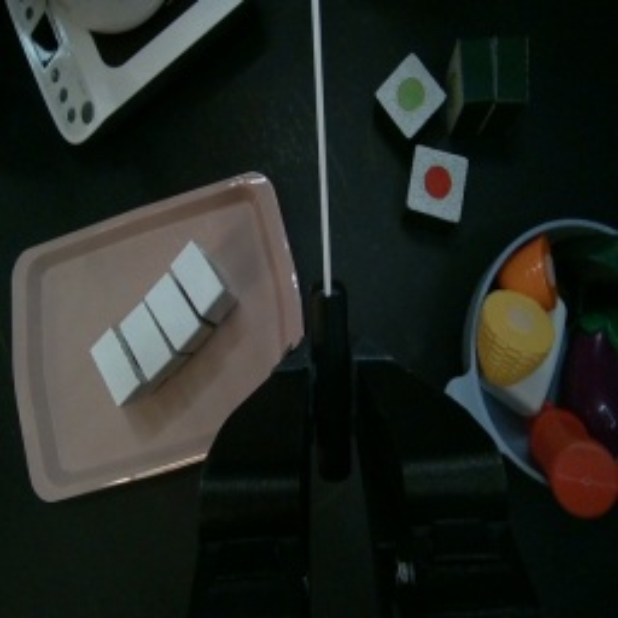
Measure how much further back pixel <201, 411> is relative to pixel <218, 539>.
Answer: Approximately 20.2 cm
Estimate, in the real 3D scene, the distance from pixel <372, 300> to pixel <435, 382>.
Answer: Approximately 6.1 cm
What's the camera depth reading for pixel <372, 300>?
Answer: Approximately 27.1 cm
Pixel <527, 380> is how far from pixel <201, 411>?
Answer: Approximately 21.4 cm
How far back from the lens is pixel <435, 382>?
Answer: Approximately 26.2 cm
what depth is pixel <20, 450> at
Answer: Approximately 28.2 cm
